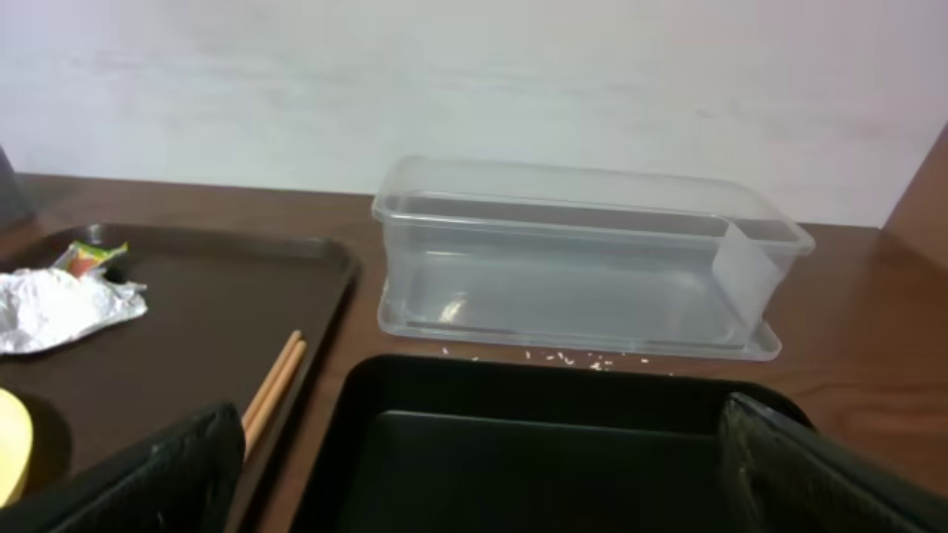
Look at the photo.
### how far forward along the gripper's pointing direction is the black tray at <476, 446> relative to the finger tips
about 0.149m

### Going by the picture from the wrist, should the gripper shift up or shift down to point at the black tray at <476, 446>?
down

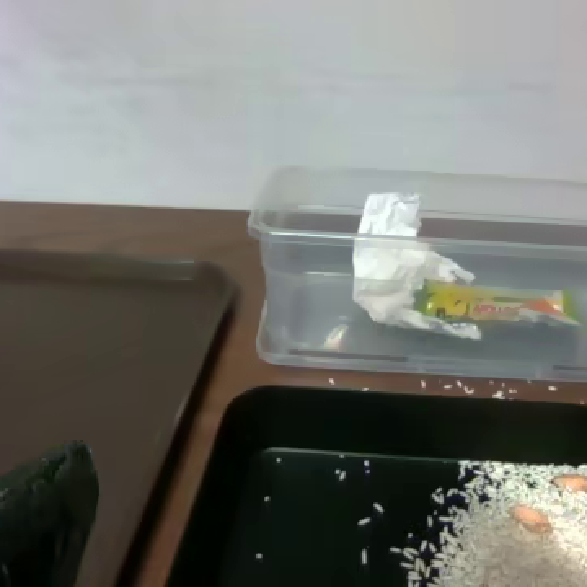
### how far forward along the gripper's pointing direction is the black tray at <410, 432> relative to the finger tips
about 0.173m

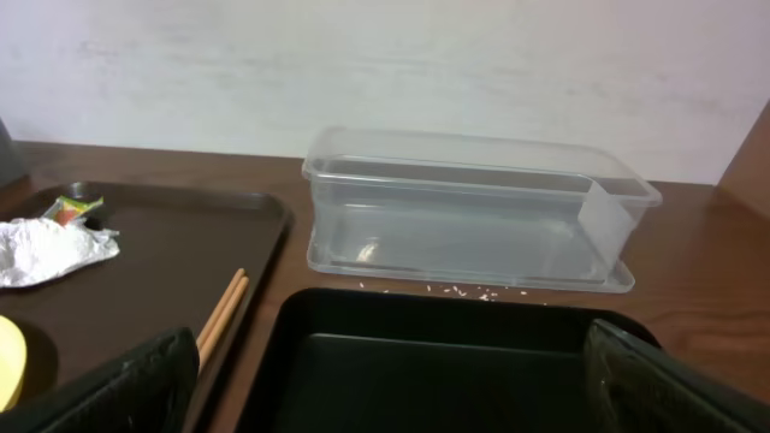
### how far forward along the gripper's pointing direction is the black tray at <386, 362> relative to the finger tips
about 0.149m

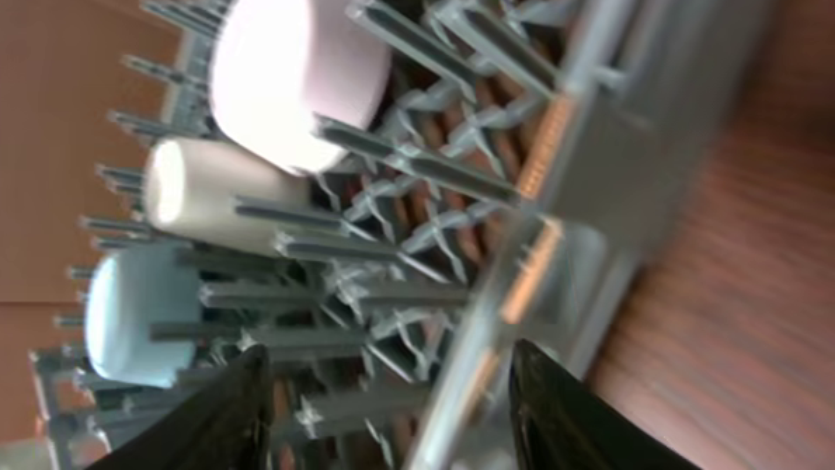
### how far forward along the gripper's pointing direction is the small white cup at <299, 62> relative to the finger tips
about 0.151m

